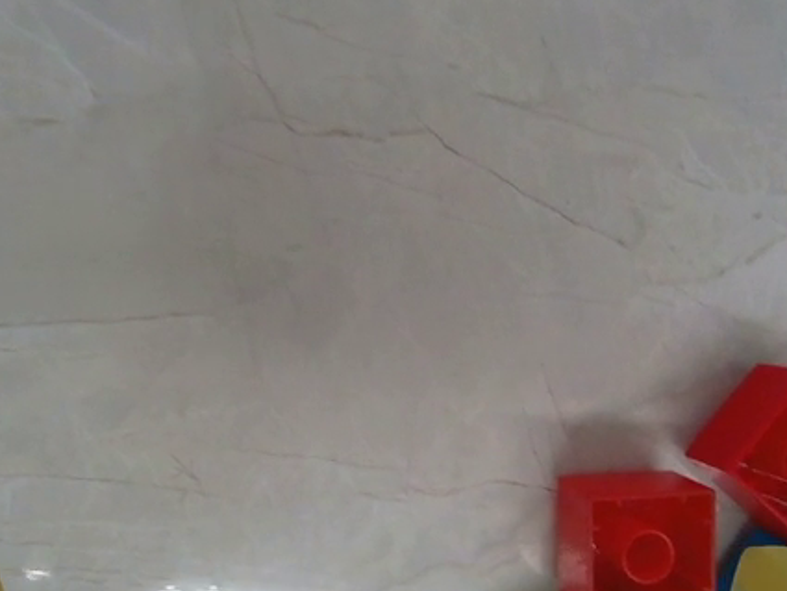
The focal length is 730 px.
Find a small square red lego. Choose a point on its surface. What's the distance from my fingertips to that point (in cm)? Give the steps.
Where the fingertips would meet: pixel (365, 588), depth ~ 9.3 cm
Small square red lego: pixel (636, 532), depth ~ 16.9 cm
Forward = object depth - fingertip depth = 16.9 - 9.3 = 7.6 cm
Right of the fingertips ~ 6.4 cm
Down from the fingertips ~ 1.6 cm
Straight-line distance = sqrt(forward**2 + right**2 + down**2) = sqrt(7.6**2 + 6.4**2 + 1.6**2) = 10.1 cm
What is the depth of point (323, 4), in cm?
18.0
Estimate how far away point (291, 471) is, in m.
0.182
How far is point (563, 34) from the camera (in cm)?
18.7
